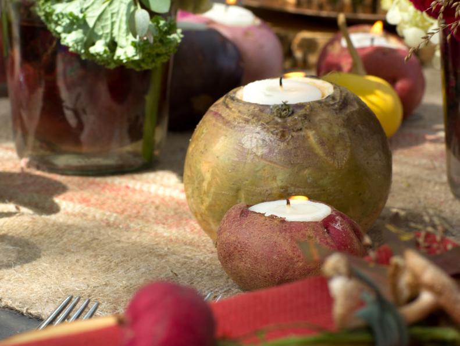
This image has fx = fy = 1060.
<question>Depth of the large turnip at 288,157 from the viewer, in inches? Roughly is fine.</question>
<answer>It's about 17 inches away.</answer>
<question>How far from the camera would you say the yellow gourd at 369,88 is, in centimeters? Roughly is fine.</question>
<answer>61 centimeters.</answer>
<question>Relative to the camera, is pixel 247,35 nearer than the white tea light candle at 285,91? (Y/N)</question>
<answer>N.</answer>
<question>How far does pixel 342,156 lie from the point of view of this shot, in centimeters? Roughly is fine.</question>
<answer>Roughly 45 centimeters from the viewpoint.</answer>
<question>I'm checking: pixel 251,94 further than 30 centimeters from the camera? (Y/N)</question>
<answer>Y.</answer>
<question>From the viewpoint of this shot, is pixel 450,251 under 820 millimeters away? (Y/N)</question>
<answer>Y.</answer>
